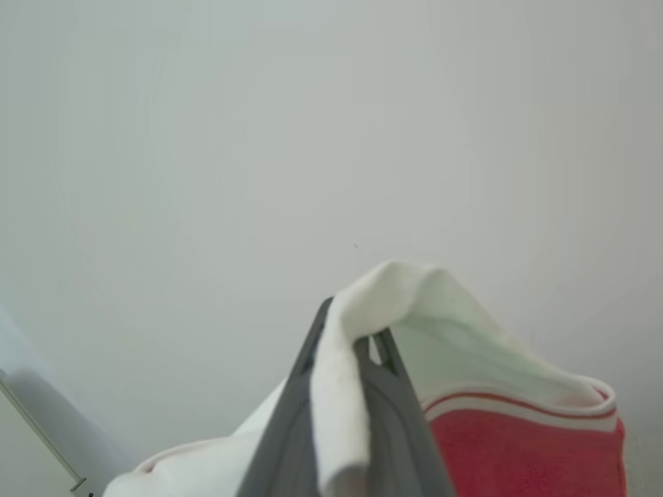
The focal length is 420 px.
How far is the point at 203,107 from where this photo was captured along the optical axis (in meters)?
0.55

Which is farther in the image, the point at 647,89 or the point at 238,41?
the point at 238,41

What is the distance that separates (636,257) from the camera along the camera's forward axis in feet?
1.49

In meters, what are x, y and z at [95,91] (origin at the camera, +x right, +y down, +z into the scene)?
(-0.323, -0.214, 0.587)

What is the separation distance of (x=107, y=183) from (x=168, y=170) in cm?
9.3

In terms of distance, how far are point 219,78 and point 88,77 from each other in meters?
0.20

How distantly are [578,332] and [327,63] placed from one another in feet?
1.43

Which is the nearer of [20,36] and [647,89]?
[647,89]

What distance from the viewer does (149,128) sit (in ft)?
1.91

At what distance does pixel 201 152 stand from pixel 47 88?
24.4 centimetres

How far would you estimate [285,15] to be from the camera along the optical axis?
0.48 meters

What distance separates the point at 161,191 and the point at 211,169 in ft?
0.27

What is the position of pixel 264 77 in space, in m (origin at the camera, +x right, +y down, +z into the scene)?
(-0.082, -0.208, 0.520)

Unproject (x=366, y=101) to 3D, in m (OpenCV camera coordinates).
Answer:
(0.040, -0.164, 0.470)

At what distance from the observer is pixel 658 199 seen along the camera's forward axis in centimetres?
42.5

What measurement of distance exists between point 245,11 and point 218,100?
0.361 ft

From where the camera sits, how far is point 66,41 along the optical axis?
1.884ft

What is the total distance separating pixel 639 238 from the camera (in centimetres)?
44.7

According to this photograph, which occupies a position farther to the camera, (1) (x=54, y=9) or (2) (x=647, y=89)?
(1) (x=54, y=9)

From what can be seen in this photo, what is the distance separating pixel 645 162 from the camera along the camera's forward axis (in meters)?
0.41

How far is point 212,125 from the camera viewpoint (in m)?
0.56
